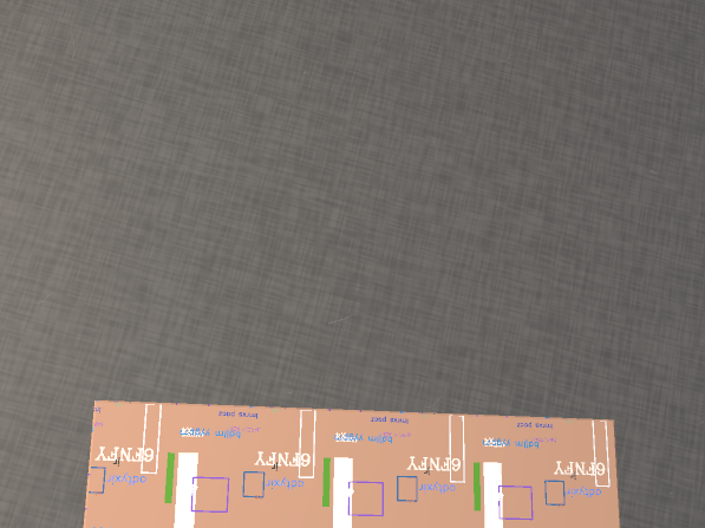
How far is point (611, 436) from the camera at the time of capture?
1.367ft

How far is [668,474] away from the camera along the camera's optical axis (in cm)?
72.0

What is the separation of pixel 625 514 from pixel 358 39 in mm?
392

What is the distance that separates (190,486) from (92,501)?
0.118 ft

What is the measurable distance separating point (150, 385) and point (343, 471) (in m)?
0.314

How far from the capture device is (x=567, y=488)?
0.408 metres

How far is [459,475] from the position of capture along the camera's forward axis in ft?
1.323

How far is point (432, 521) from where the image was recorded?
1.302 ft

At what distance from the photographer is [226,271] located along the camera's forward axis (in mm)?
711

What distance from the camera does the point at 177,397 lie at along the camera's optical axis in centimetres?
68.3

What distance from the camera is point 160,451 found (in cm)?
38.8

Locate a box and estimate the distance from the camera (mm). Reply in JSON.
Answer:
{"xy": [350, 481], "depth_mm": 396}

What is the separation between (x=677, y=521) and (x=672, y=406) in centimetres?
7.9

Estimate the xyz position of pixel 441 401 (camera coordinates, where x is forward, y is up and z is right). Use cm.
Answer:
(70.9, -9.4, 6.1)

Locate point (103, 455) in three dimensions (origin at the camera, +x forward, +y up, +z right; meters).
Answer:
(0.385, -0.071, -0.093)
